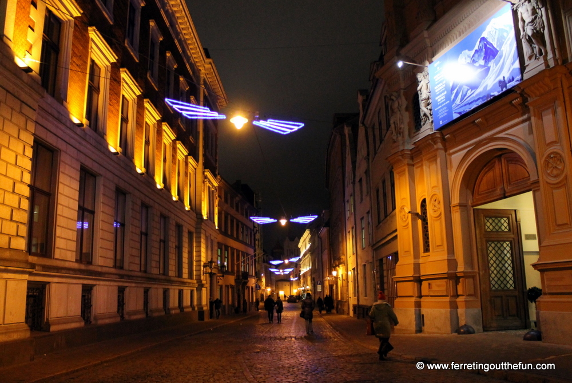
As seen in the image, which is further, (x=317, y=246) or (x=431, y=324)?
(x=317, y=246)

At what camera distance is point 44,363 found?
11.2m

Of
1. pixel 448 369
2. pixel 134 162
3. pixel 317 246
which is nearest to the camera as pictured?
pixel 448 369

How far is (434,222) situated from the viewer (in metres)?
16.9

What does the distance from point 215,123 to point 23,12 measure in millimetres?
31115

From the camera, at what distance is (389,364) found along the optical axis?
1046cm

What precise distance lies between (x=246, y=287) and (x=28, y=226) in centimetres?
4638

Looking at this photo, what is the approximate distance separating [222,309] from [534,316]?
30761mm

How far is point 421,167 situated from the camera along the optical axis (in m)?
18.0

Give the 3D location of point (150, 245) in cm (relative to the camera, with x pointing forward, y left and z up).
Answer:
(2341, 635, -251)

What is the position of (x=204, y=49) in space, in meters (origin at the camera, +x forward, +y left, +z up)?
(36.62, 5.96, 10.37)

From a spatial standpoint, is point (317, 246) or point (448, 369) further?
point (317, 246)

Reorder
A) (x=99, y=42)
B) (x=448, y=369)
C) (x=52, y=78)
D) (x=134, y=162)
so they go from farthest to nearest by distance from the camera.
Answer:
1. (x=134, y=162)
2. (x=99, y=42)
3. (x=52, y=78)
4. (x=448, y=369)

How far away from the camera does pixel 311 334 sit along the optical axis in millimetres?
20375

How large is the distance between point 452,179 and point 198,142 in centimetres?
2289

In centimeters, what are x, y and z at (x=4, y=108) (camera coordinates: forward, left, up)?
(1101, 618, 182)

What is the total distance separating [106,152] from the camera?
17.7 m

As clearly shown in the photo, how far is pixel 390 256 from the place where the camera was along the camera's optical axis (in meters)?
22.6

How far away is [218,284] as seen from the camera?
42125mm

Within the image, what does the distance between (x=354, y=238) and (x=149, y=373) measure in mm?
25188

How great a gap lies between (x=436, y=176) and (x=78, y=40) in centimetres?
1241

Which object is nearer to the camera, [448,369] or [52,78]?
[448,369]

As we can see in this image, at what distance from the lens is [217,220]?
4194 cm
